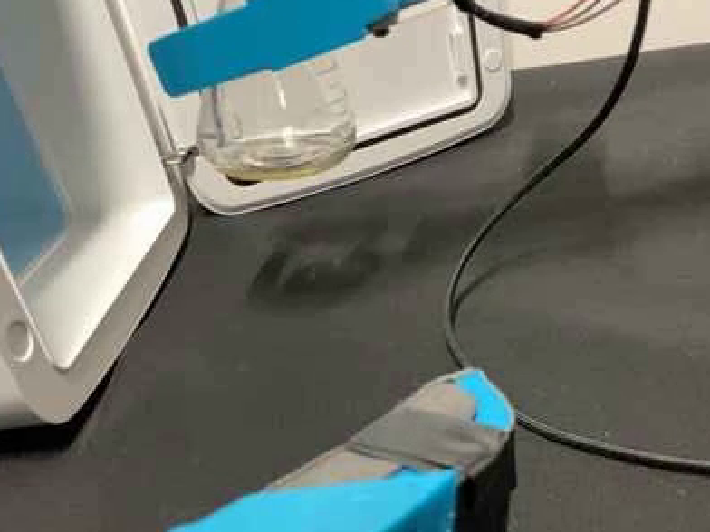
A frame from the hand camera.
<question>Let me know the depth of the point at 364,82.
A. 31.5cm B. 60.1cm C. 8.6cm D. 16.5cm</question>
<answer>B. 60.1cm</answer>
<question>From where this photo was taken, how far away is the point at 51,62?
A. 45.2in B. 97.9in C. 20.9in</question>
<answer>C. 20.9in</answer>
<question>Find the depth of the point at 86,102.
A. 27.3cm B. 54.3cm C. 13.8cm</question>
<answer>B. 54.3cm</answer>
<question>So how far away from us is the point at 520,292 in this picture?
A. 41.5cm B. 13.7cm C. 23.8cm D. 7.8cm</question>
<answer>A. 41.5cm</answer>
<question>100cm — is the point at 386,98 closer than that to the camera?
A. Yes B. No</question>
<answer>A. Yes</answer>
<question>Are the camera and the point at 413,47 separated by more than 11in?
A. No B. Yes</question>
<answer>B. Yes</answer>
